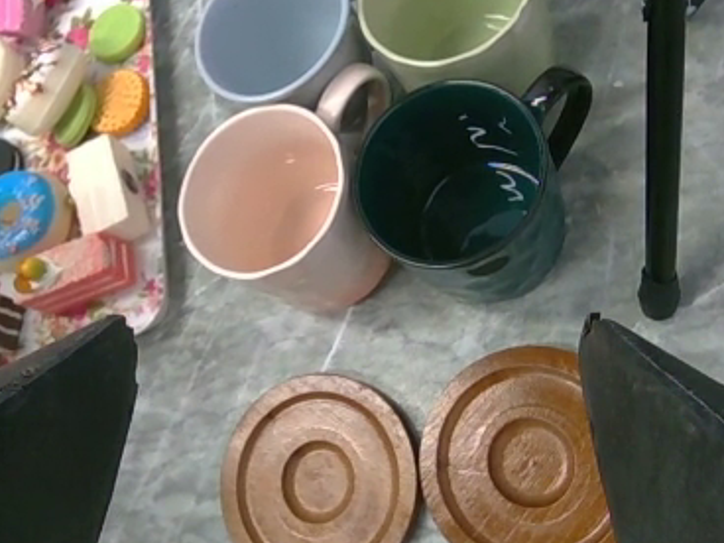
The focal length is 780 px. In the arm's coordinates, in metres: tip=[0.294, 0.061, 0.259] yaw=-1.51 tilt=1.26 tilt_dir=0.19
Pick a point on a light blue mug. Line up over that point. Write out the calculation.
Light blue mug: pixel (280, 34)
Going straight down, the gripper lands at: (566, 448)
Gap right in the picture ≈ -0.123 m
Gap up in the picture ≈ 0.212 m
Picture right, in the arm's axes = (cos(yaw), sin(yaw)) = (cos(-1.51), sin(-1.51)) = (0.061, -0.998)
Picture up, in the arm's axes = (-sin(yaw), cos(yaw)) = (0.998, 0.061)
Move = gap right × picture right + gap up × picture up = -0.123 × (0.061, -0.998) + 0.212 × (0.998, 0.061) = (0.204, 0.136) m
Goal = tip + move = (0.294, 0.061) + (0.204, 0.136) = (0.498, 0.197) m
Distance to move = √(0.204² + 0.136²) = 0.245 m
Lined up before the move (within 0.02 m)? 0.245 ≥ 0.02, so no
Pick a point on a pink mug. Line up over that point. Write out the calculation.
Pink mug: pixel (266, 213)
Going straight down, the gripper lands at: (566, 448)
Gap right in the picture ≈ -0.145 m
Gap up in the picture ≈ 0.124 m
Picture right, in the arm's axes = (cos(yaw), sin(yaw)) = (cos(-1.51), sin(-1.51)) = (0.061, -0.998)
Picture up, in the arm's axes = (-sin(yaw), cos(yaw)) = (0.998, 0.061)
Move = gap right × picture right + gap up × picture up = -0.145 × (0.061, -0.998) + 0.124 × (0.998, 0.061) = (0.115, 0.152) m
Goal = tip + move = (0.294, 0.061) + (0.115, 0.152) = (0.409, 0.213) m
Distance to move = √(0.115² + 0.152²) = 0.191 m
Lined up before the move (within 0.02 m)? 0.191 ≥ 0.02, so no
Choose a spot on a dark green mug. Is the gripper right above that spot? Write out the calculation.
Dark green mug: pixel (459, 197)
Going straight down, the gripper lands at: (566, 448)
Gap right in the picture ≈ -0.043 m
Gap up in the picture ≈ 0.127 m
Picture right, in the arm's axes = (cos(yaw), sin(yaw)) = (cos(-1.51), sin(-1.51)) = (0.061, -0.998)
Picture up, in the arm's axes = (-sin(yaw), cos(yaw)) = (0.998, 0.061)
Move = gap right × picture right + gap up × picture up = -0.043 × (0.061, -0.998) + 0.127 × (0.998, 0.061) = (0.124, 0.051) m
Goal = tip + move = (0.294, 0.061) + (0.124, 0.051) = (0.418, 0.112) m
Distance to move = √(0.124² + 0.051²) = 0.134 m
Lined up (within 0.02 m)? 0.134 ≥ 0.02, so no
